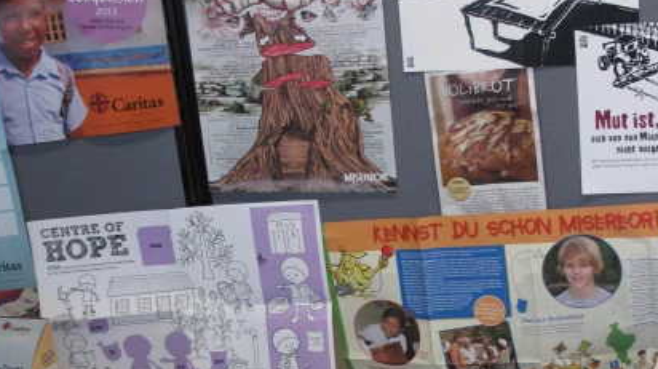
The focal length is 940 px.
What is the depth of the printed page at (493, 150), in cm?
163.3
